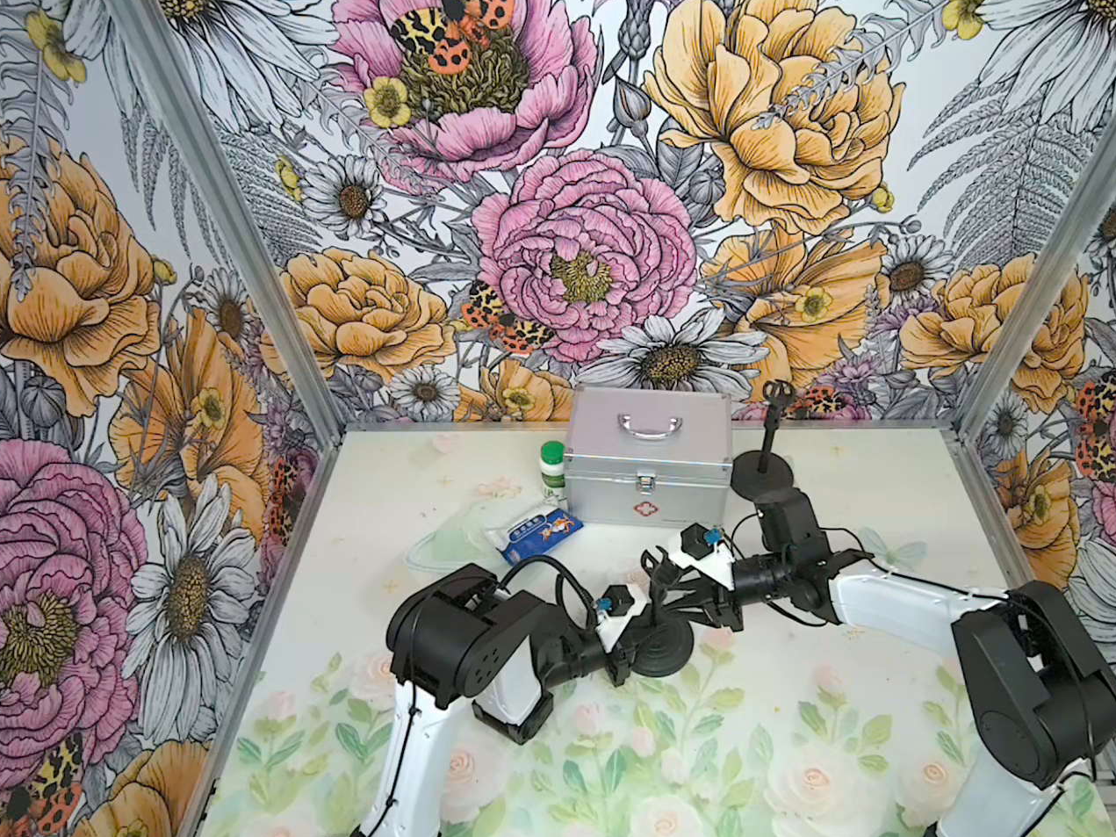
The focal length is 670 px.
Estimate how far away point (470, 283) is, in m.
1.048
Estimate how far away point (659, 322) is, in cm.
110.6
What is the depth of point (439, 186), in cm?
93.2
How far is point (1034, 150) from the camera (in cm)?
89.8
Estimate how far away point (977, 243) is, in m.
1.000
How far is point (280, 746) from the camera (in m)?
0.868
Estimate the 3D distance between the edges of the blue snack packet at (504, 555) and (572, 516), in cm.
12.1
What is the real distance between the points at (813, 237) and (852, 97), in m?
0.190
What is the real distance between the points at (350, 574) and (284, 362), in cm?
37.7
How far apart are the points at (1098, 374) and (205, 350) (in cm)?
123.5
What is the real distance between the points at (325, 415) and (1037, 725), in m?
1.168
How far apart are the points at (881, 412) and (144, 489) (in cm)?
117.0
